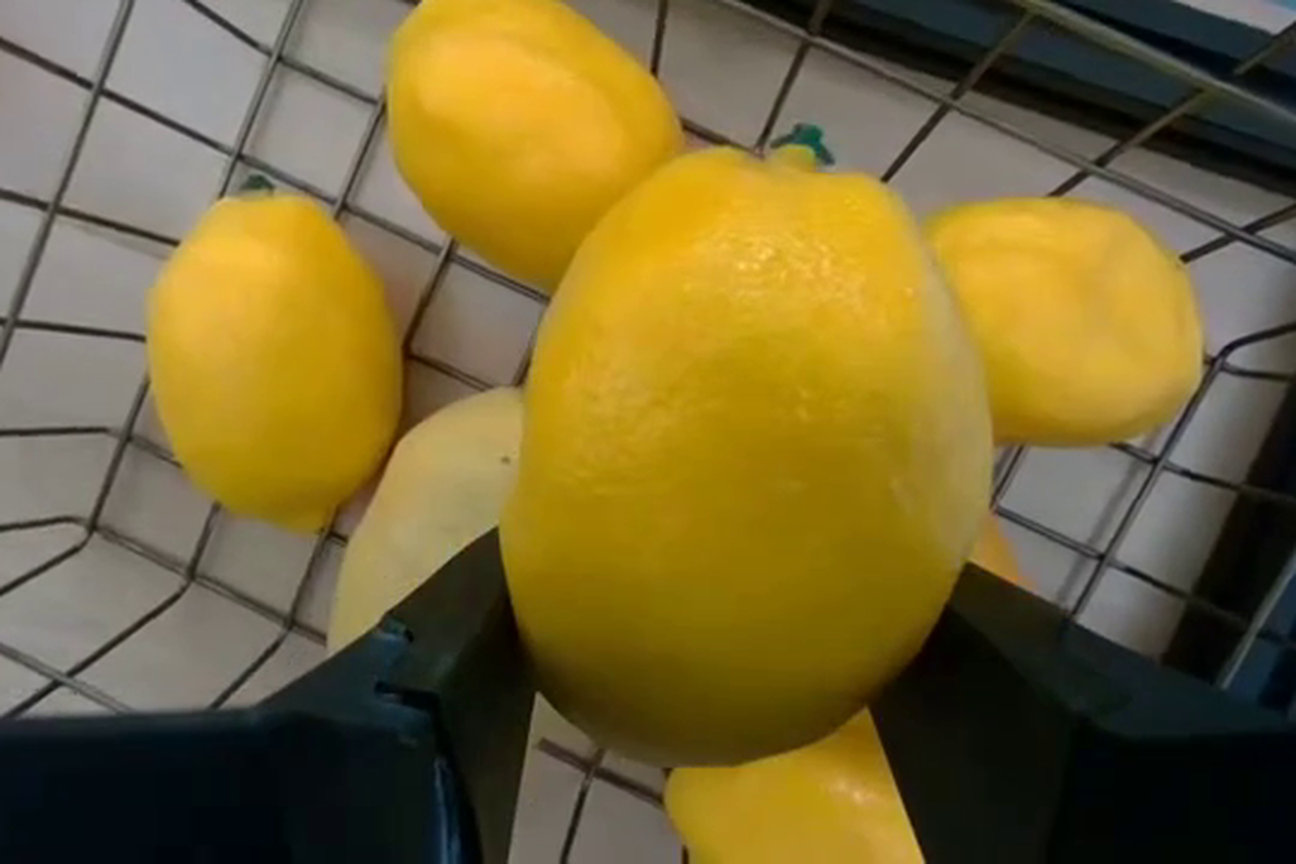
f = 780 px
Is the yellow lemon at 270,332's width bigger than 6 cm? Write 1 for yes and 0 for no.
0
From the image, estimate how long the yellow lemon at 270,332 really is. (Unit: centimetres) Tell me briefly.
A ruler laid along the yellow lemon at 270,332 would read about 6.7 cm.
